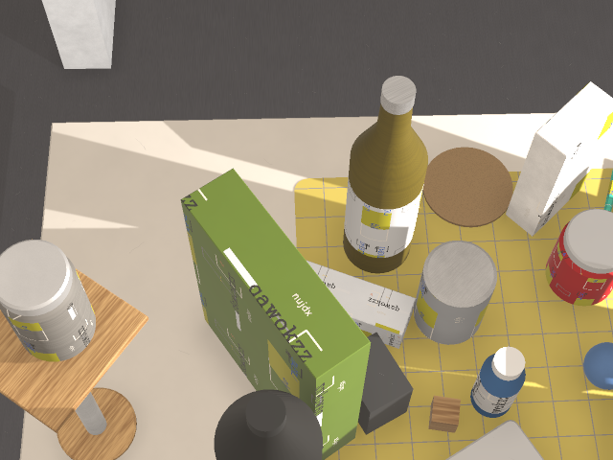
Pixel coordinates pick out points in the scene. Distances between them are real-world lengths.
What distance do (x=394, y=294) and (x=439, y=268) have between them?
8.0cm

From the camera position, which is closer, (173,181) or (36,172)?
(173,181)

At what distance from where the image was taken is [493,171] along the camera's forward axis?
1250mm

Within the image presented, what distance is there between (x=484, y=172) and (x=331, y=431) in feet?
1.28

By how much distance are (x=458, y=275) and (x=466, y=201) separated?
0.590 feet

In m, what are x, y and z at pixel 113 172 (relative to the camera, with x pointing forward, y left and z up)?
(1.252, 0.224, 0.067)

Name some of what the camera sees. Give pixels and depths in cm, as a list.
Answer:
- can [454, 291]: 106.4 cm
- bottle [385, 183]: 102.2 cm

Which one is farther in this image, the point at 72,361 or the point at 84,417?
the point at 84,417

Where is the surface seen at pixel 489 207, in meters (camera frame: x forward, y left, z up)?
(1.228, -0.209, 0.026)

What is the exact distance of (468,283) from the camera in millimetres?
1068

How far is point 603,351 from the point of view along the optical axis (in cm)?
110.5

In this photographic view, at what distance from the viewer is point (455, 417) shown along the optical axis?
1091 millimetres

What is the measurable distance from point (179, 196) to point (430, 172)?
29.1cm

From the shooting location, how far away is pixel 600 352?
1.11 metres

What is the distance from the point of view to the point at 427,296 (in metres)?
1.08

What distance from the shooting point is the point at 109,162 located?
1258 mm

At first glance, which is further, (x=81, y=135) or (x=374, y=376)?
(x=81, y=135)

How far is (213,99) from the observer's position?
240.5 cm
